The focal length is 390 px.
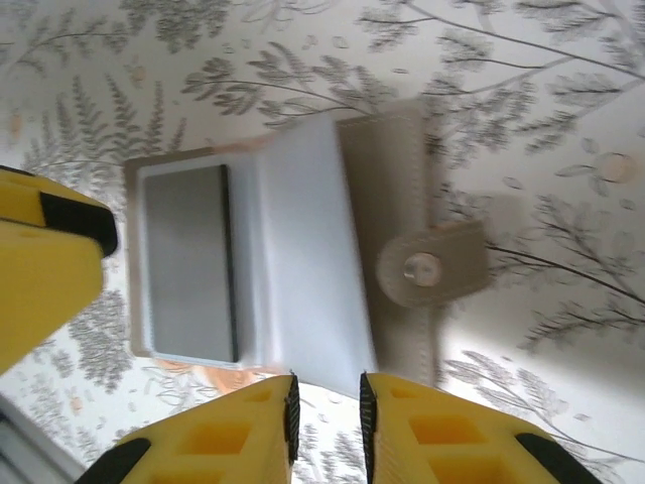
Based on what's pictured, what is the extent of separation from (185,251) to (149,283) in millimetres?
32

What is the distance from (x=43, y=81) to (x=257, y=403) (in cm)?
27.8

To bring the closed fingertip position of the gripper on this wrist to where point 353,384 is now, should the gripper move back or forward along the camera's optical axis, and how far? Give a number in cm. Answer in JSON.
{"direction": "forward", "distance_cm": 4.7}

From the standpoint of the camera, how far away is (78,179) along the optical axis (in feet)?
0.78

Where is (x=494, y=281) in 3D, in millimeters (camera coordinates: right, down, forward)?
(58, 14, 134)

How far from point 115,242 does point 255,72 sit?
97mm

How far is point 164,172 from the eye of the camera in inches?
7.34

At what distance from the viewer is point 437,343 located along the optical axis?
14.4 cm

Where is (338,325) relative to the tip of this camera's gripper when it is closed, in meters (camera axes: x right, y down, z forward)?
(0.003, -0.005, 0.050)

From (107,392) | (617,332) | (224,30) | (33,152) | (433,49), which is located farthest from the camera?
(33,152)

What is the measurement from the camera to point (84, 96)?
0.23 meters

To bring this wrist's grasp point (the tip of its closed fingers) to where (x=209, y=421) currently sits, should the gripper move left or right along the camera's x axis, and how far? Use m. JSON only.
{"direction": "left", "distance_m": 0.022}

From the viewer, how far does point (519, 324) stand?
0.431ft

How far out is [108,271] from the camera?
22.7 cm

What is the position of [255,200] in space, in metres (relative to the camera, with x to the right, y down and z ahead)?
(-0.029, -0.017, 0.165)

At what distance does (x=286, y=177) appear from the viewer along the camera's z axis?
0.15 m

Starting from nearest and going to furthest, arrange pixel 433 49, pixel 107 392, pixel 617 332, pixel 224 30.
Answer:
1. pixel 617 332
2. pixel 433 49
3. pixel 224 30
4. pixel 107 392

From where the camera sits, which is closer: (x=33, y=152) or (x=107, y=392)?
(x=107, y=392)

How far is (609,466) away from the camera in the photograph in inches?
4.77

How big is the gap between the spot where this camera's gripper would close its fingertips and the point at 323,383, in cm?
6.1

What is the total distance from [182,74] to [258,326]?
0.13 meters

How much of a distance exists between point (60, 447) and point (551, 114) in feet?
1.08

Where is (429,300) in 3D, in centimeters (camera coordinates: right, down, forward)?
(3.1, 1.7, 11.6)

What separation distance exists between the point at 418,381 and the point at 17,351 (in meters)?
0.12

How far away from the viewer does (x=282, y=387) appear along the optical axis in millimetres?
81

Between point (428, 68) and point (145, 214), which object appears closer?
point (428, 68)

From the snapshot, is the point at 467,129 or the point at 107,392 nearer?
the point at 467,129
